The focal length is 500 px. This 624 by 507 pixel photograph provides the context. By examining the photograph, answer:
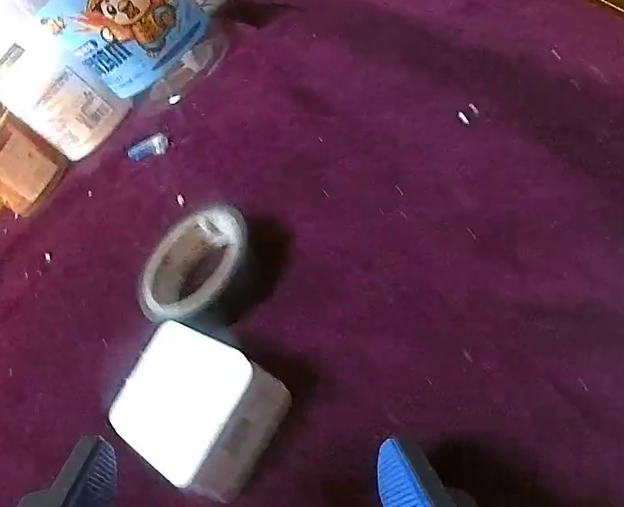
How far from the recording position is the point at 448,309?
0.491ft

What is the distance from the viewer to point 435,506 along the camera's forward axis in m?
0.085

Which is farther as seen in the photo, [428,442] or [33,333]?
[33,333]

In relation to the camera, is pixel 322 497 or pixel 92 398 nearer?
pixel 322 497

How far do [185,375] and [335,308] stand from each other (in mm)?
56

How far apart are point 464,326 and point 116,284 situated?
0.625ft

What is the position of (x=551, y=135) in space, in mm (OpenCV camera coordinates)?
(84, -42, 159)

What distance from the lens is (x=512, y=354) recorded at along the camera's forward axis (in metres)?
0.131

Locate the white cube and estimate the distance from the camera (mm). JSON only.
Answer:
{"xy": [189, 411], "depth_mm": 145}

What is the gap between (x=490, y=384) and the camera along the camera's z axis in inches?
5.09

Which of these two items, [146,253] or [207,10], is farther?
[207,10]

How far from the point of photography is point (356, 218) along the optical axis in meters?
0.193

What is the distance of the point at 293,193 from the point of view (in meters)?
0.223

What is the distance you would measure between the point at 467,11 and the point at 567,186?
0.322ft

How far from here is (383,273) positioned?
171mm

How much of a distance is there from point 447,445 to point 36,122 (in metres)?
0.410

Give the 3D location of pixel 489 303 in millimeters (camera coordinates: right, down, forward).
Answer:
(53, 14, 144)

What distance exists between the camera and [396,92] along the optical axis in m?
0.223
